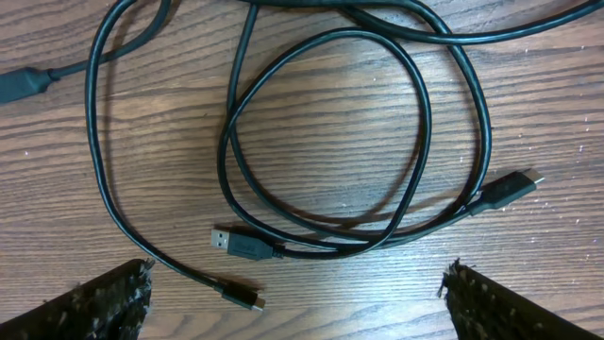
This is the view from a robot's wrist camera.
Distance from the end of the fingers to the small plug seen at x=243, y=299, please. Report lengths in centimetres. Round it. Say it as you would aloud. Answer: thirteen centimetres
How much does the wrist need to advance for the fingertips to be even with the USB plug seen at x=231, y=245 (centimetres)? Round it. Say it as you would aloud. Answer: eight centimetres
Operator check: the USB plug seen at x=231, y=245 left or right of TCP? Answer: left
